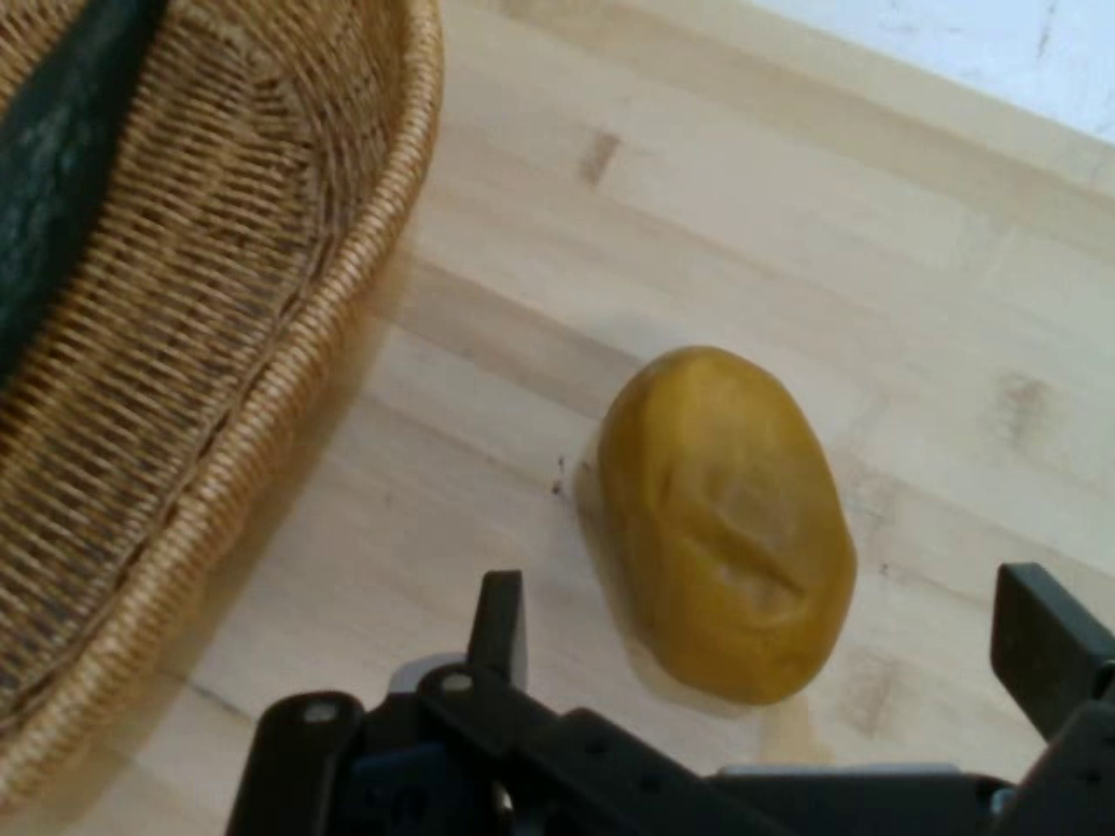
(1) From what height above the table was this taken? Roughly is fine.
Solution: It's 29 cm up.
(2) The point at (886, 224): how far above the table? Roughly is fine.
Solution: It's 0 cm up.
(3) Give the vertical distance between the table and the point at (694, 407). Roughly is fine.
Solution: Its height is 5 cm.
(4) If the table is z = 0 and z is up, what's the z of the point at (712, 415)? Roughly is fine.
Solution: Its height is 5 cm.
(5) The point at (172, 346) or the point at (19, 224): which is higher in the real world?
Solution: The point at (19, 224) is higher.
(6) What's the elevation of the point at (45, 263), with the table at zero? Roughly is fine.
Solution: Its height is 3 cm.
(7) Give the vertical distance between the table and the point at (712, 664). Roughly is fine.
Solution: It's 3 cm up.
